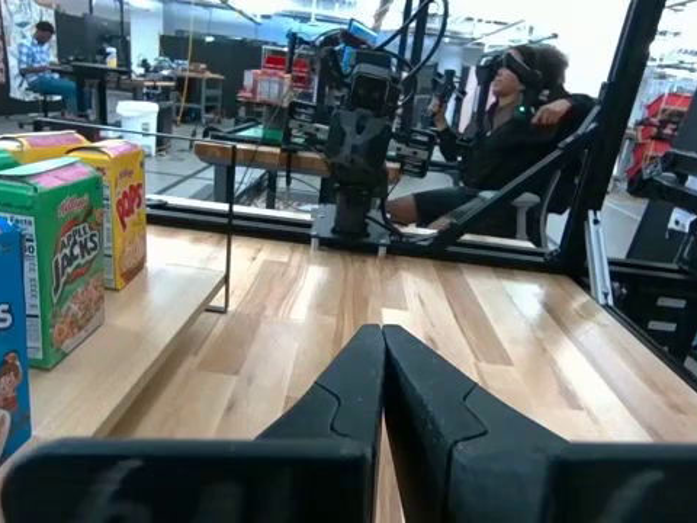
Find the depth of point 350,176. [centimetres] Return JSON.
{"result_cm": 72.6}

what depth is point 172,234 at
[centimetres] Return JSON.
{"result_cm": 74.0}

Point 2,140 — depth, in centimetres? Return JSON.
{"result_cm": 38.6}

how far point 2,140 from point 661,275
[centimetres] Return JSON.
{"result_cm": 90.4}

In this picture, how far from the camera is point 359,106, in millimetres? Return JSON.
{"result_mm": 591}

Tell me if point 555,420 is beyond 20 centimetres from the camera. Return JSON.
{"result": true}

